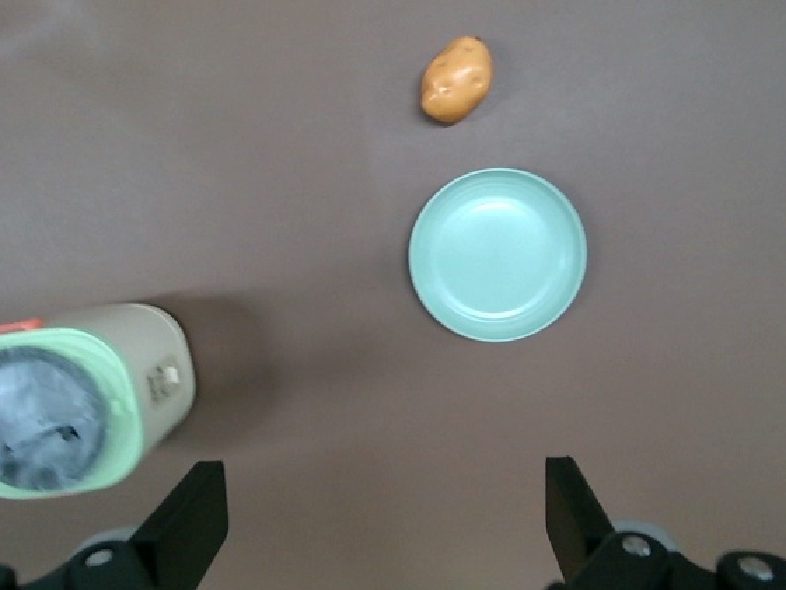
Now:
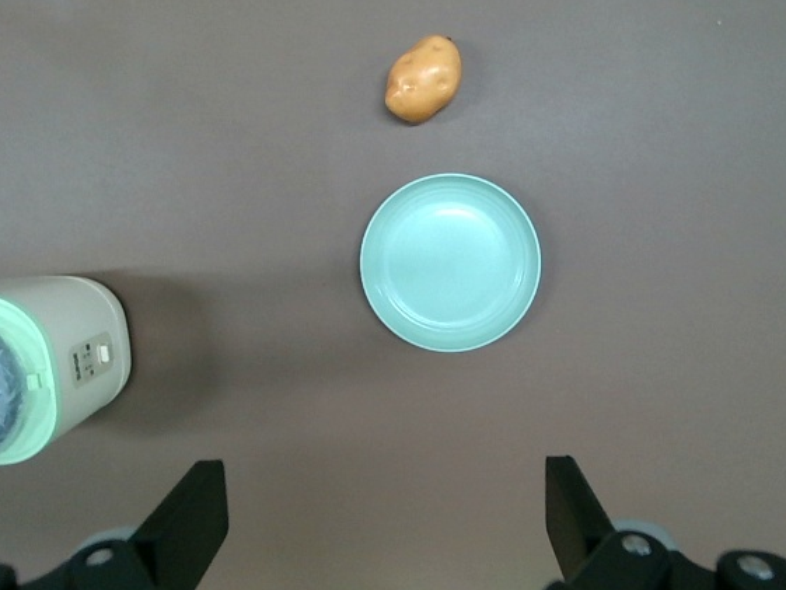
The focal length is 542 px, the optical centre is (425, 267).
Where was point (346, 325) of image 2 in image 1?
[400, 326]
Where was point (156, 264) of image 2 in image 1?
[210, 283]
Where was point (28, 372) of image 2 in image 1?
[111, 397]
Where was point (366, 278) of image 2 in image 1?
[416, 277]
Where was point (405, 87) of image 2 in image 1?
[441, 89]
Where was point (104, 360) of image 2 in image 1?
[174, 381]
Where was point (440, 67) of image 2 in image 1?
[473, 67]
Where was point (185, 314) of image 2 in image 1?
[242, 330]
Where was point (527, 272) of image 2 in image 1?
[572, 257]
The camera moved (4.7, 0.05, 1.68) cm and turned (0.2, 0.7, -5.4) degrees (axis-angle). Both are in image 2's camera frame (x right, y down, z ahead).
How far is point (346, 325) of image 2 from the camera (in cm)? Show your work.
Match in image 1: (400, 326)
Lens distortion: small
Without the rotation = (400, 326) rotated by (-0.2, -0.7, 5.4) degrees = (388, 325)
Shift in x = 388 - 346 = 42 px
Pixels from centre = 388 - 425 = -37 px
Depth = (focal length * move right - pixels from centre * move ahead) / shift = (542 * 4.7 - (-37) * 1.68) / 42 = (2547.4 - (-62.16)) / 42 = 2609.56 / 42 = 62.1 cm
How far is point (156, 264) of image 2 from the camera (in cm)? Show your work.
Match in image 1: (210, 283)
Lens distortion: small
Without the rotation = (210, 283) rotated by (-0.2, -0.7, 5.4) degrees = (202, 264)
Shift in x = 202 - 156 = 46 px
Pixels from centre = 202 - 425 = -223 px
Depth = (focal length * move right - pixels from centre * move ahead) / shift = (542 * 4.7 - (-223) * 1.68) / 46 = (2547.4 - (-374.64)) / 46 = 2922.04 / 46 = 63.5 cm
